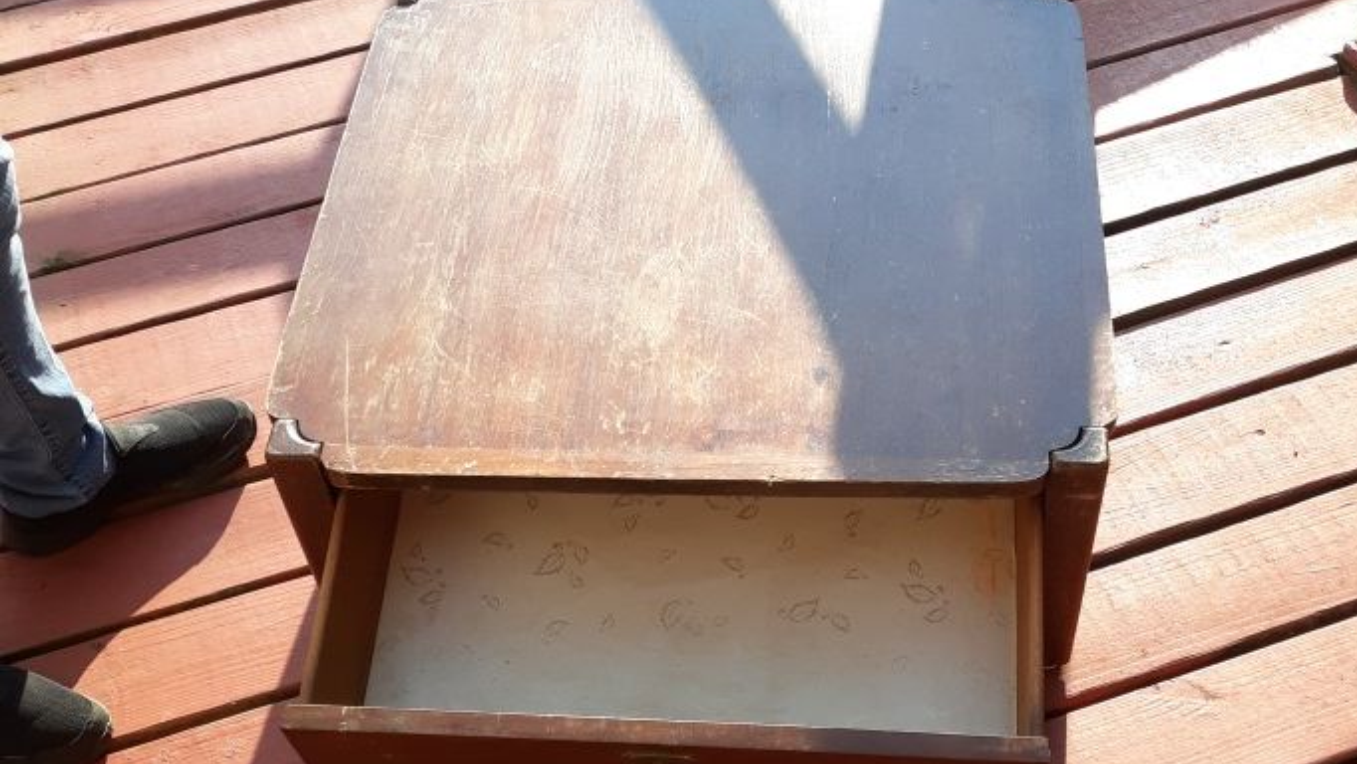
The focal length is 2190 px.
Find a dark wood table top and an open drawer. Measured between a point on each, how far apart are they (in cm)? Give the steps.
Dark wood table top: at (709, 233), depth: about 161.7 cm
Open drawer: at (685, 657), depth: about 159.5 cm
Gap in the image plane: about 31.3 cm
Depth gap = 161.7 - 159.5 = 2.2 cm
Total distance = sqrt(gap in the image plane^2 + depth gap^2) = sqrt(31.3^2 + 2.2^2) = 31.4 cm
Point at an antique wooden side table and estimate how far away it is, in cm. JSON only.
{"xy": [701, 400], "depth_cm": 152.0}
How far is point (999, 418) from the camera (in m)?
1.502
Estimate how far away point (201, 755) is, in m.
1.767
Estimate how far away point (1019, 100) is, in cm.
168.6
